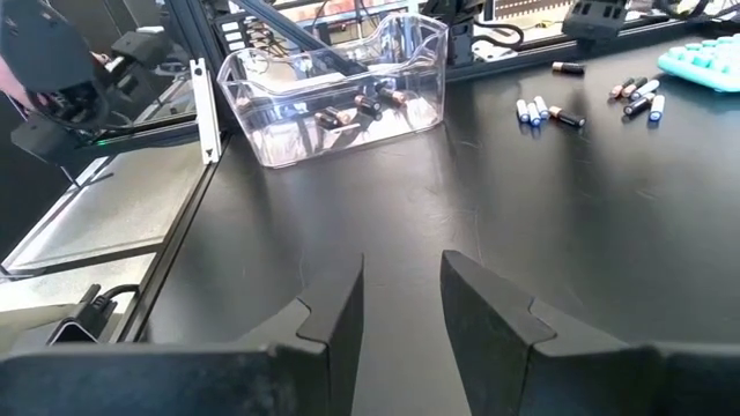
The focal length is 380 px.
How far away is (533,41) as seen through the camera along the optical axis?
1.991 ft

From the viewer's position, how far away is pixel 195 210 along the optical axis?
0.40 meters

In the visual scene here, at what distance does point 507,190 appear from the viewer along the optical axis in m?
0.33

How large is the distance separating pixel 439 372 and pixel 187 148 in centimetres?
49.6

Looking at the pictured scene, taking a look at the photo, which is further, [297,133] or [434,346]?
[297,133]

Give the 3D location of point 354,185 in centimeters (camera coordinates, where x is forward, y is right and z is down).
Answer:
(37.9, -1.4, -2.3)

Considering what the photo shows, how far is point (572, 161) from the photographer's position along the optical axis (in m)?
0.34

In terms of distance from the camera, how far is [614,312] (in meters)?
0.21

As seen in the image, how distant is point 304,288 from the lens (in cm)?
27.6

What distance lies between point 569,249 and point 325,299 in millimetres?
239

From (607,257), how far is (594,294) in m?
0.04

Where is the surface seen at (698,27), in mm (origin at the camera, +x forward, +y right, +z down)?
(555, 492, -270)

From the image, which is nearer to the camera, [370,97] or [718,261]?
[718,261]

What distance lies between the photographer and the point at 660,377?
3.7 cm

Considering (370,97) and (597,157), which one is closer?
(597,157)

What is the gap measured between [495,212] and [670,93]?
29.3 cm

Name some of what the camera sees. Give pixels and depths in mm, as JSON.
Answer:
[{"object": "scattered batteries", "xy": [541, 112], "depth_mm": 414}]

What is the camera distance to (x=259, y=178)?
429 millimetres
